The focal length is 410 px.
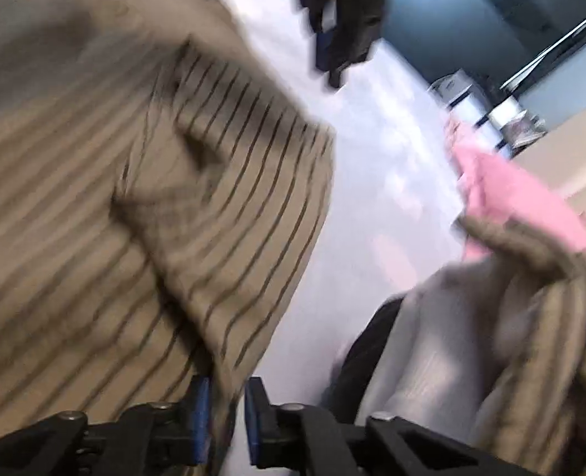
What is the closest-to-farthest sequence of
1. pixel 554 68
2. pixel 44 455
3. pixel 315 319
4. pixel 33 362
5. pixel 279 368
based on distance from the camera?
pixel 44 455, pixel 33 362, pixel 279 368, pixel 315 319, pixel 554 68

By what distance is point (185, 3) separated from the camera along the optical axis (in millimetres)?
391

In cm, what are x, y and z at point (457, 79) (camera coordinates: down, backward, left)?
(-76.1, -177.5, -79.3)

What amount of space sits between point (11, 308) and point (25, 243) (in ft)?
0.101

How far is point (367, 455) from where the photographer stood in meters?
0.079

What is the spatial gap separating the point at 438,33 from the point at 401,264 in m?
2.140

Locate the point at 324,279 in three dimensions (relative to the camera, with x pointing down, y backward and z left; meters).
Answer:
(0.027, -0.272, -0.021)

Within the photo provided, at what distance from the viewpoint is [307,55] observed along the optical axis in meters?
0.551

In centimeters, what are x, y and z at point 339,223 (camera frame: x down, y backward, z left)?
(-1.2, -32.9, -3.7)

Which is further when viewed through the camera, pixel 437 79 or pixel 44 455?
pixel 437 79

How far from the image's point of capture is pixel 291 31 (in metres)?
0.579

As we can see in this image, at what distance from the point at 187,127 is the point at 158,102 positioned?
1.19 inches

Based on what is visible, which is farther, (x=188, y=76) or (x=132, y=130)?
(x=188, y=76)

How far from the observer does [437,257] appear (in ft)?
1.494

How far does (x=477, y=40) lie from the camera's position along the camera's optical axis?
1971mm

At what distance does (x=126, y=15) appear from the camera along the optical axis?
29.6cm

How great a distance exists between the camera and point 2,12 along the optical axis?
200 millimetres

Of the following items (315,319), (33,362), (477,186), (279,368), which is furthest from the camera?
(477,186)

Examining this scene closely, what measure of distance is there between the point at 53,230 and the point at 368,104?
0.539m

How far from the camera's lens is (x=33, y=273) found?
0.134 meters

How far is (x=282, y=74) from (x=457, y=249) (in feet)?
1.030

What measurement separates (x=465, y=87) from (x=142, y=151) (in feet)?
5.506
